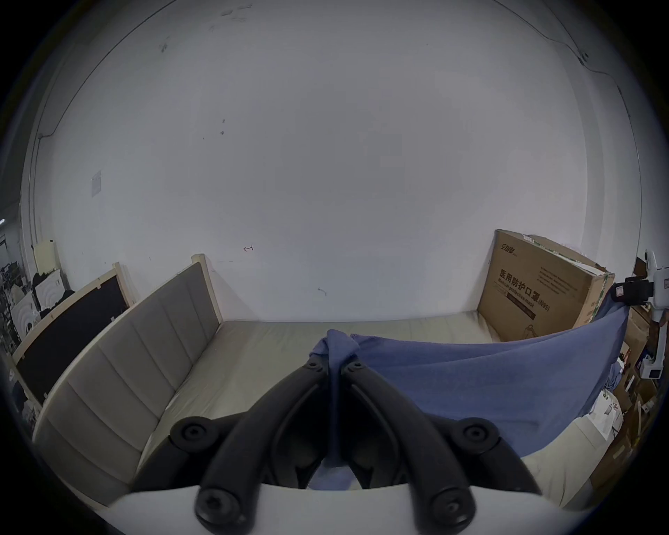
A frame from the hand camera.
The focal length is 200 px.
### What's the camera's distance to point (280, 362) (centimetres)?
It's roughly 72.2 centimetres from the lens.

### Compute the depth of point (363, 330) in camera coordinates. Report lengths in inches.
35.6 inches or so.

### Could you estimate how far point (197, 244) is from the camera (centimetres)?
About 83.0 centimetres.

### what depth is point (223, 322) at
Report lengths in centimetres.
Close to 95.5 centimetres.

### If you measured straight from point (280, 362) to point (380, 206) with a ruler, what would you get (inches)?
About 29.9 inches, straight-line.

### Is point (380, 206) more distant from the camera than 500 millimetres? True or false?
True.

